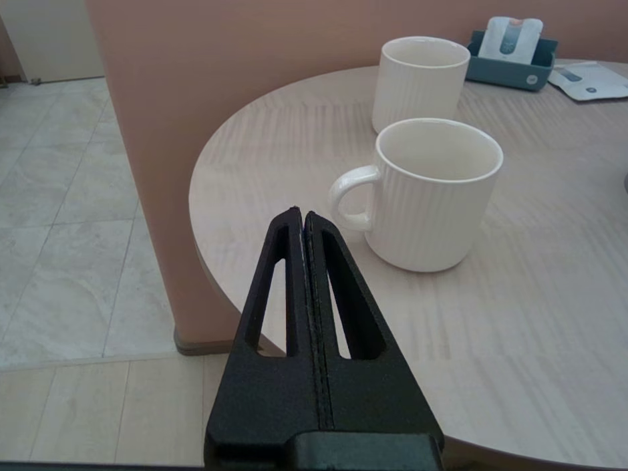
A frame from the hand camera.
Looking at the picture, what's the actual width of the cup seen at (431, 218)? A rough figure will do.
9cm

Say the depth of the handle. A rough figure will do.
32cm

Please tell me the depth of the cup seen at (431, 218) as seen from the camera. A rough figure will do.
30cm

